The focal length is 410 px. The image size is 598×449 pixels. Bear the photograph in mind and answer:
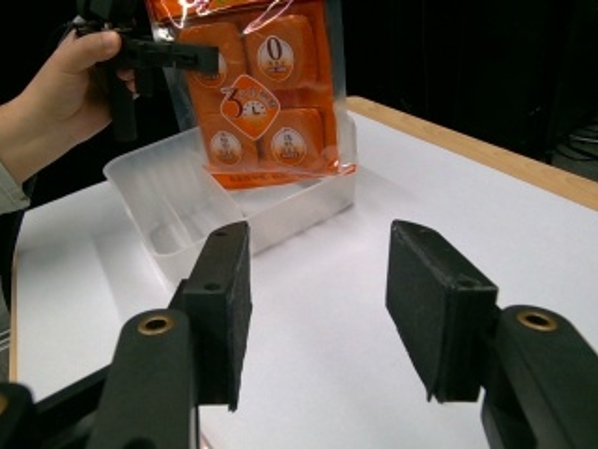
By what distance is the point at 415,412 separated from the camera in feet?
0.846

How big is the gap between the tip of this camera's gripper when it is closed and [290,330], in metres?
0.224

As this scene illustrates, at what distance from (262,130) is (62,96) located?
0.193m

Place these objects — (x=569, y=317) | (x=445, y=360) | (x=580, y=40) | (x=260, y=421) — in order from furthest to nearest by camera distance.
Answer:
1. (x=580, y=40)
2. (x=569, y=317)
3. (x=260, y=421)
4. (x=445, y=360)

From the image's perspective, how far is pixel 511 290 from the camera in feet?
1.060

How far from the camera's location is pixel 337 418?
0.858 ft

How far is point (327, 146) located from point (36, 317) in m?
0.321

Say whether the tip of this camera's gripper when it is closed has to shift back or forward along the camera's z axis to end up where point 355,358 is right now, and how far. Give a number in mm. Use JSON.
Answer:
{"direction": "forward", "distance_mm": 182}

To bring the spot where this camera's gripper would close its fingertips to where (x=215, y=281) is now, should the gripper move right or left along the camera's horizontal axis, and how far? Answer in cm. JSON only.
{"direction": "left", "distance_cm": 2.0}

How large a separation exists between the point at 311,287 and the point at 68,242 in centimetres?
30.6

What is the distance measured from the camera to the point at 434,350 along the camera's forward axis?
7.7cm

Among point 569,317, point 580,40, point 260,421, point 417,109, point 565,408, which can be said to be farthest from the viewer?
point 417,109

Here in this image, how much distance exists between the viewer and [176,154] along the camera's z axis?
0.441 m

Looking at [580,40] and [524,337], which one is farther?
[580,40]

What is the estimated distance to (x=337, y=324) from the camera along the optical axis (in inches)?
12.63

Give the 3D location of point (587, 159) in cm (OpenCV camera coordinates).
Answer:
(113.9, -25.5, 163.2)

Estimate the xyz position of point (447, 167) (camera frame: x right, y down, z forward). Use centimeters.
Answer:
(17.3, -6.7, 48.0)

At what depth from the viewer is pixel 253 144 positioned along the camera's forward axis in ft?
1.324

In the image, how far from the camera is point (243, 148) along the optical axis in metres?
0.408

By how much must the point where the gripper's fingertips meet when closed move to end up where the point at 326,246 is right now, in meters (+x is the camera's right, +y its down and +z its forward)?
(0.021, 0.014, 0.285)

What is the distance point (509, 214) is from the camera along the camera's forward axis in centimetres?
39.8

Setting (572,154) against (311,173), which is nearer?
(311,173)

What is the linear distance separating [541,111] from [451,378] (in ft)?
5.738

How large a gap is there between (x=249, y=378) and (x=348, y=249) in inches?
6.08

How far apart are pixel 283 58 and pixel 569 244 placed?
11.65 inches

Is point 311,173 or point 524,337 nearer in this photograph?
point 524,337

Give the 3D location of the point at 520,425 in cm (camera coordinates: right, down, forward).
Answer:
(3.5, 3.2, 6.5)
